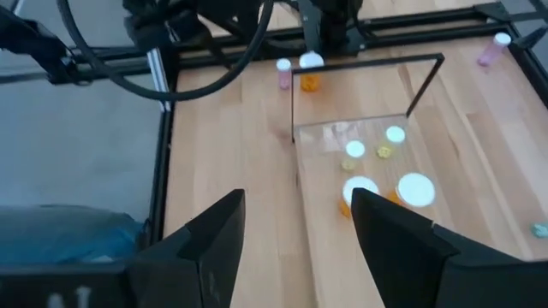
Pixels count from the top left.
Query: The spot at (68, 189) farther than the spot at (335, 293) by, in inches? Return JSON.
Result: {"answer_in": 41.3}
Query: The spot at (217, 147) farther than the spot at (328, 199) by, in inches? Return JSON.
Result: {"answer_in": 4.2}
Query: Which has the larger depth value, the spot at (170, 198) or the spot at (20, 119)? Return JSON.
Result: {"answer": "spot at (20, 119)"}
